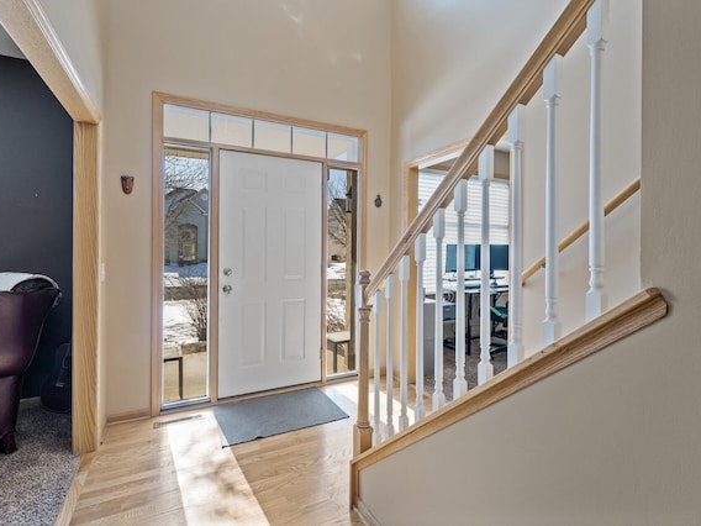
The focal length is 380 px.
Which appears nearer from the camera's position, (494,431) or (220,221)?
(494,431)

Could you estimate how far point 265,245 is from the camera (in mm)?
3169

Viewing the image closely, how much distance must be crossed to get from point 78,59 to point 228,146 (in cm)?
126

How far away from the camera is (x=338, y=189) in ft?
11.5

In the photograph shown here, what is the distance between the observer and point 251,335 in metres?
3.11

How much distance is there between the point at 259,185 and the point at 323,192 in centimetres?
58

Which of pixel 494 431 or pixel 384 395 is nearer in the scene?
pixel 494 431

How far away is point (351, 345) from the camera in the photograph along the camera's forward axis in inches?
142

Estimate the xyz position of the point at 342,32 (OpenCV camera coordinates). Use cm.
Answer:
(-8, -206, 343)

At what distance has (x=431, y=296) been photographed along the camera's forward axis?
15.0 ft

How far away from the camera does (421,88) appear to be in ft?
10.9

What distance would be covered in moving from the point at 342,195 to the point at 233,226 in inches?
41.3

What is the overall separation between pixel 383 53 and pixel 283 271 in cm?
228

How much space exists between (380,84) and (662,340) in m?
3.47

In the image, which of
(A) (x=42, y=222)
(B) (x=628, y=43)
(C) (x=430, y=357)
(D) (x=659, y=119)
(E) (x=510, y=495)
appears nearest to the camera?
(D) (x=659, y=119)

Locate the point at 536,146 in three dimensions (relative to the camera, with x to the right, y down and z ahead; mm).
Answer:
(1086, -685, 2296)

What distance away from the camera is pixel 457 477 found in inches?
47.8

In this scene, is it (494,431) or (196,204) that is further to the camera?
(196,204)

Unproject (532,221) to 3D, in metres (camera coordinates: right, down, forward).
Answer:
(1.09, -0.25, 2.34)

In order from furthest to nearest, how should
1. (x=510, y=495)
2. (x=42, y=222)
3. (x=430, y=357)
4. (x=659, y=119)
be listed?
(x=430, y=357) → (x=42, y=222) → (x=510, y=495) → (x=659, y=119)

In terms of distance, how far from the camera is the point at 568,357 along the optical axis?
34.4 inches

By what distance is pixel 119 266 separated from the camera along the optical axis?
2.61 m

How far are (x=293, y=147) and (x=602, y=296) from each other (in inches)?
111
